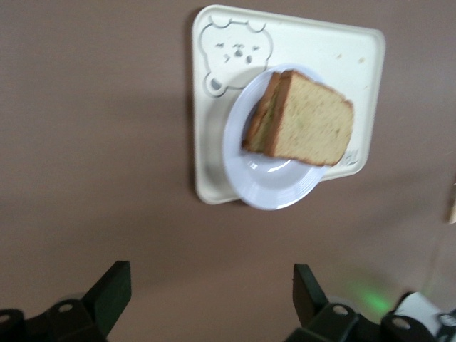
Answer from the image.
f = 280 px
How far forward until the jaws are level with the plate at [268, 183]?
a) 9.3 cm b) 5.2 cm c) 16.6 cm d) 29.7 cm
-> d
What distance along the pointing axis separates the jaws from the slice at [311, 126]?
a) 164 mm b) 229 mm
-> b
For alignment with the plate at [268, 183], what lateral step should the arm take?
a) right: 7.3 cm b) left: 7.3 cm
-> a
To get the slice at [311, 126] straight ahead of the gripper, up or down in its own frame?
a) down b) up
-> b
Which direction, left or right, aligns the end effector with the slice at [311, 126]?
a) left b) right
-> b
